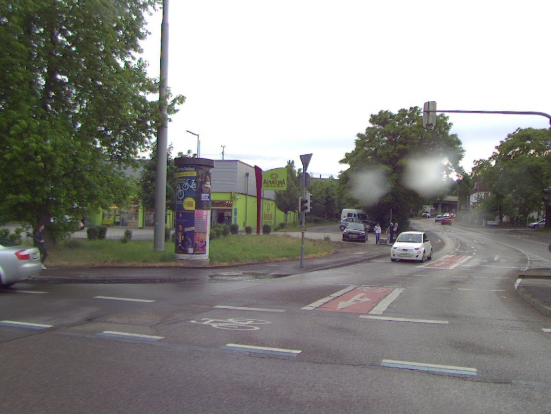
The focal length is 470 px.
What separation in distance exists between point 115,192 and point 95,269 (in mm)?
6800

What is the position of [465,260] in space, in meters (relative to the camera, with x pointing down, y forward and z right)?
(2.53, 22.92, 9.29)

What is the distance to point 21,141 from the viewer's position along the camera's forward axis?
15.2 metres

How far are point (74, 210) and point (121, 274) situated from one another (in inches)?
324

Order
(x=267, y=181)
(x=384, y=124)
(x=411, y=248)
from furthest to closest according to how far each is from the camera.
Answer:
(x=384, y=124) → (x=267, y=181) → (x=411, y=248)

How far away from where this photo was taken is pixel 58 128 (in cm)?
1632

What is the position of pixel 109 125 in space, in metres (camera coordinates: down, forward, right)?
(-3.39, 20.77, -7.26)

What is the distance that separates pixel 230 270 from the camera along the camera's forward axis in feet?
65.5

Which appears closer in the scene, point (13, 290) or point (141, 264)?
point (13, 290)

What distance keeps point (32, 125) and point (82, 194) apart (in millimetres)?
3283

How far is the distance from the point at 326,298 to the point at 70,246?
12.0m

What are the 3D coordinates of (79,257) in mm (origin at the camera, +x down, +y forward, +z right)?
(1752, 16900, -6996)

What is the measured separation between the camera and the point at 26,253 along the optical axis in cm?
1125

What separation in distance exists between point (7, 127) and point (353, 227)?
2470 cm

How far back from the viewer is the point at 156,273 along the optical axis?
15187mm

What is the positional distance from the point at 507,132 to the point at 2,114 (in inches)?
2529

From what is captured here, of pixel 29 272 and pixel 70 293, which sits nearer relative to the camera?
pixel 70 293

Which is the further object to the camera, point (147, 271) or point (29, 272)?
point (147, 271)

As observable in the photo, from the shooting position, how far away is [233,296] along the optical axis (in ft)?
33.2

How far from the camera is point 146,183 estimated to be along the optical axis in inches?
1236

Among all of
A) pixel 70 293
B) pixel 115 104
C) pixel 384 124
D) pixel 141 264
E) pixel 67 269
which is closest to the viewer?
pixel 70 293

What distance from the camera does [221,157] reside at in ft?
174

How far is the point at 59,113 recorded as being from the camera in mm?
16840
